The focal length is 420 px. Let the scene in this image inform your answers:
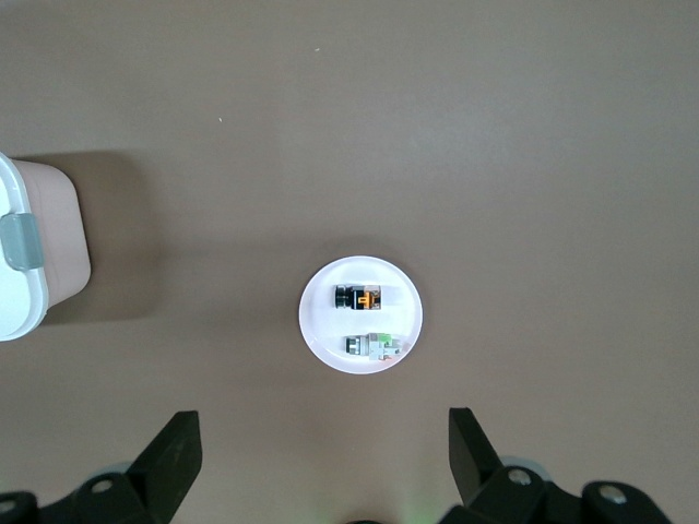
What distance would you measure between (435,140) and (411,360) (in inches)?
13.16

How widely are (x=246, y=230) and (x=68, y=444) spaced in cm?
48.7

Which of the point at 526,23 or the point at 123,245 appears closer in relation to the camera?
the point at 526,23

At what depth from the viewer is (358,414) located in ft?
2.238

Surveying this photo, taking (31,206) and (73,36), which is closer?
(31,206)

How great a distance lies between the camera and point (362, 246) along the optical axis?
0.630 m

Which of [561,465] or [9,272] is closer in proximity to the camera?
[9,272]

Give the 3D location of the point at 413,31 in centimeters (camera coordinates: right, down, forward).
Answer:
(8.3, -31.6, 57.0)

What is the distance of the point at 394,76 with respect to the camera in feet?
1.910

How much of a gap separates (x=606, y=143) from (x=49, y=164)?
0.806m

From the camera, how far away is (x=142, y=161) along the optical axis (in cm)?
61.4

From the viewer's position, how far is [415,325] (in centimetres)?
64.1

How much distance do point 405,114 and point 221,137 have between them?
26.5 cm

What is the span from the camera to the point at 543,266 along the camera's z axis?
0.628 metres

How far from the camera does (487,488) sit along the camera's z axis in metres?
0.103

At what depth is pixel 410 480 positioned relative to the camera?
704 mm

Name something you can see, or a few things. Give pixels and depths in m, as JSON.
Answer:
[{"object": "plate", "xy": [317, 328], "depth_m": 0.652}]

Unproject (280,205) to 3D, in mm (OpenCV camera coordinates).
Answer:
(-106, -85, 622)
